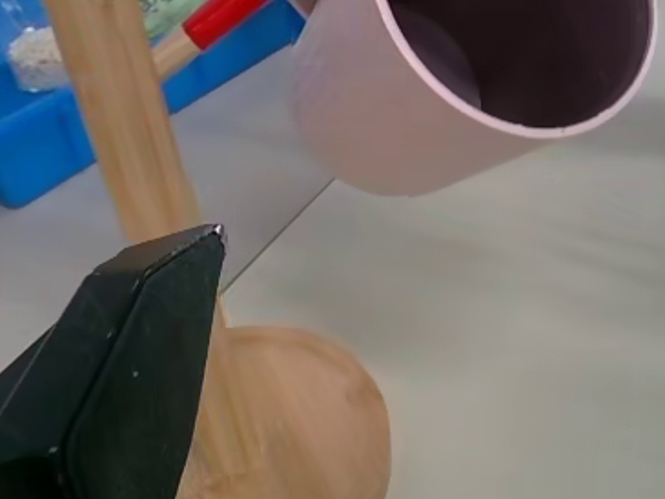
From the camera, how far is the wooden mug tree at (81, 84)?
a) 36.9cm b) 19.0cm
b) 19.0cm
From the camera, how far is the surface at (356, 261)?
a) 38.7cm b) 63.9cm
a) 38.7cm
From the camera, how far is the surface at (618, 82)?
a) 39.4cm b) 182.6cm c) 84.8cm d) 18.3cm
d) 18.3cm
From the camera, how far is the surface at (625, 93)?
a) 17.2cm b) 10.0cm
a) 17.2cm
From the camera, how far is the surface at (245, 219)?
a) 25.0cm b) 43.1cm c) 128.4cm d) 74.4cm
b) 43.1cm
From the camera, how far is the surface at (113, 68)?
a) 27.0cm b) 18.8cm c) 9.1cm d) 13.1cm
b) 18.8cm
